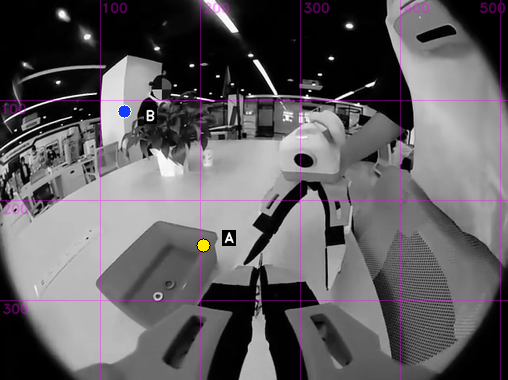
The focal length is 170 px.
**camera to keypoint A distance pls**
From the lens, keypoint A is about 0.245 meters away.

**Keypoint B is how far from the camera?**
From the viewpoint of this photo, keypoint B is 1.990 meters away.

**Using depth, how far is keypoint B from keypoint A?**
Keypoint A lies at a distance from keypoint B of about 3.196 meters.

